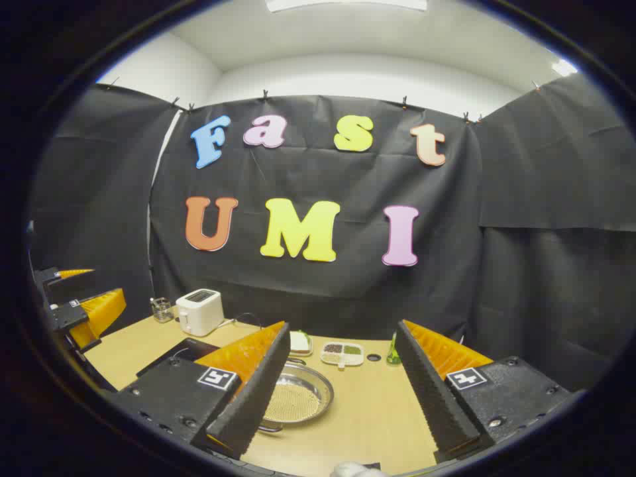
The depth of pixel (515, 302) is 0.538 m.
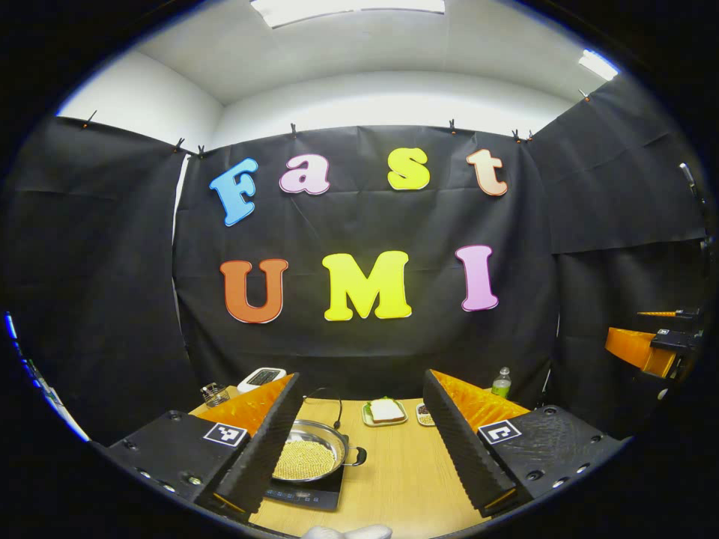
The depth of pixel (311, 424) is 0.519 m.
